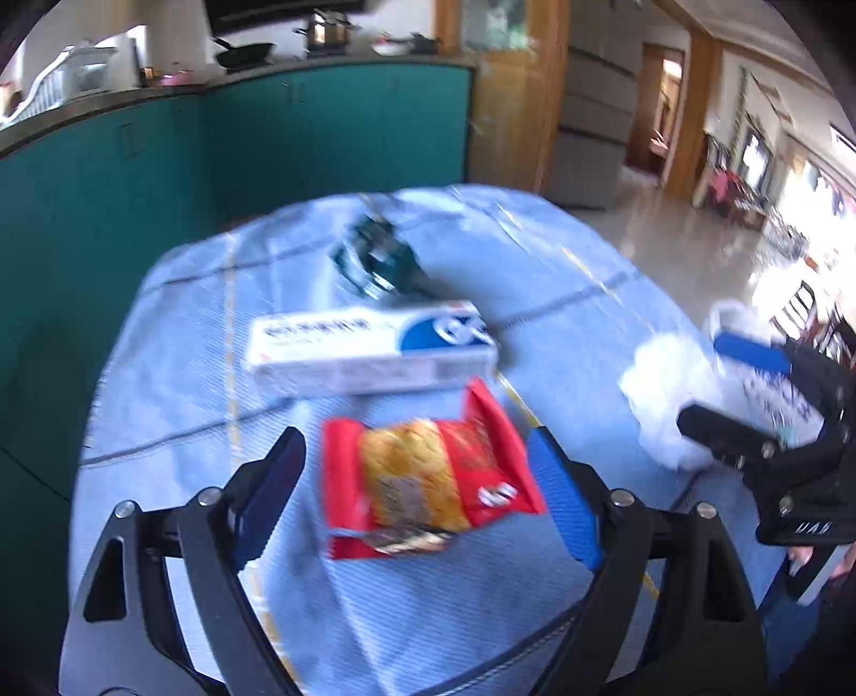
For my lab report, what is the width of the white-and-blue cardboard ointment box? (in centimeters)

4.9 centimetres

Give the depth of the white-and-blue cardboard ointment box relative to the camera. (in centimeters)

17.4 centimetres

